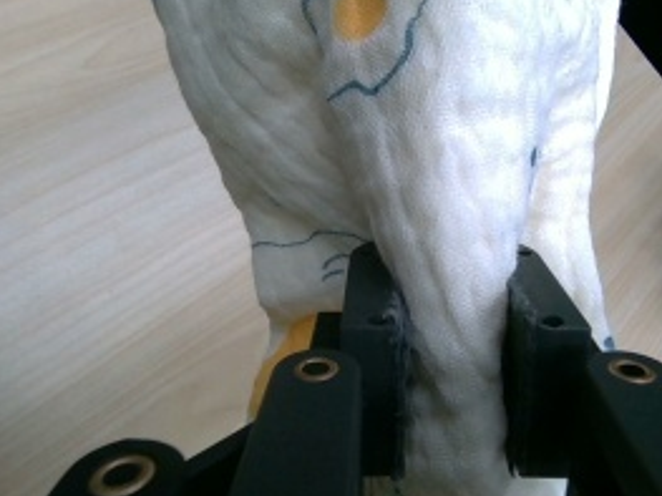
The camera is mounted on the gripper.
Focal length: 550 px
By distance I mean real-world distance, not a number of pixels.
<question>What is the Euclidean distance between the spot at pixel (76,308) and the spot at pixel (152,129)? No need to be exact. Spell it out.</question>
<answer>Ten centimetres.</answer>
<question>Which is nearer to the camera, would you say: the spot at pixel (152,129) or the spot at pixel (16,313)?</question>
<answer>The spot at pixel (16,313).</answer>
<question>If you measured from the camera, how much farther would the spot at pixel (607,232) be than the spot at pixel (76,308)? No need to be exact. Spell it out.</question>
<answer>Thirteen centimetres.</answer>
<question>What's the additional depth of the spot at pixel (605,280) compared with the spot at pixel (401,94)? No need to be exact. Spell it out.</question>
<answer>Twenty-nine centimetres.</answer>
